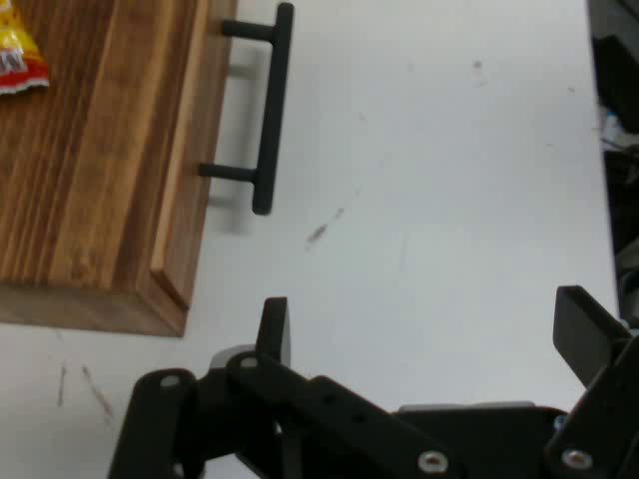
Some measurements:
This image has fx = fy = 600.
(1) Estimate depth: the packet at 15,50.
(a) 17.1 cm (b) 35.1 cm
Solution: (b)
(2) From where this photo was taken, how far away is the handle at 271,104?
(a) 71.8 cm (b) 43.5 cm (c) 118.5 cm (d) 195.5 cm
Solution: (b)
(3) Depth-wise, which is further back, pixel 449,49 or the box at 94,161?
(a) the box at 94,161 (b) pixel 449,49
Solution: (b)
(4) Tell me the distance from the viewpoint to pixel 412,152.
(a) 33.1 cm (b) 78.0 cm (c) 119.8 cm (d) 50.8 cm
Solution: (d)
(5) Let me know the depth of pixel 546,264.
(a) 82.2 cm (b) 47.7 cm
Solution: (b)
